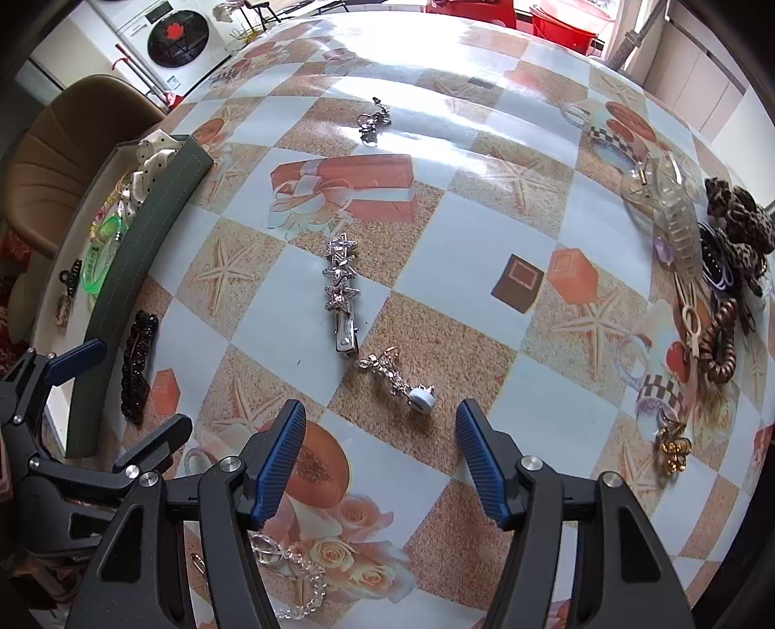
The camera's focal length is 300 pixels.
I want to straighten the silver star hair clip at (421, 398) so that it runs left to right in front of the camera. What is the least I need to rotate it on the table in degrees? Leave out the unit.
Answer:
40
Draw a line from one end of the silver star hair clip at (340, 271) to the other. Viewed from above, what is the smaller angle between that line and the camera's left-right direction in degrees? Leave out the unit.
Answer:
83
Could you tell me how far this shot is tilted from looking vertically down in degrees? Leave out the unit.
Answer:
17
